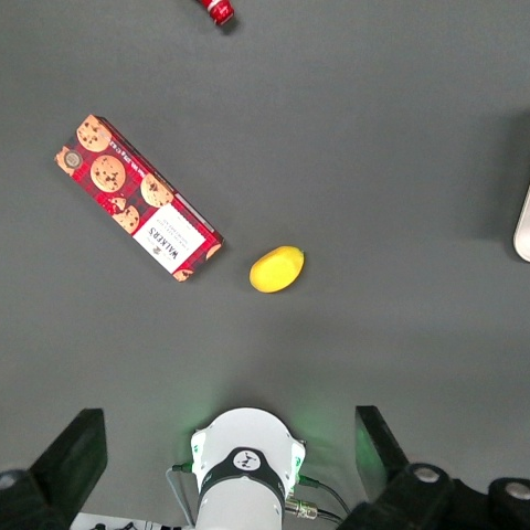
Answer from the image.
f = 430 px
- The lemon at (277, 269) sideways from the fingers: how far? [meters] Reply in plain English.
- The TCP must translate sideways to align with the lemon at (277, 269), by 0.042 m to the right.
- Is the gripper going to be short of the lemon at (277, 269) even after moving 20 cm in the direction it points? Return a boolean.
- True
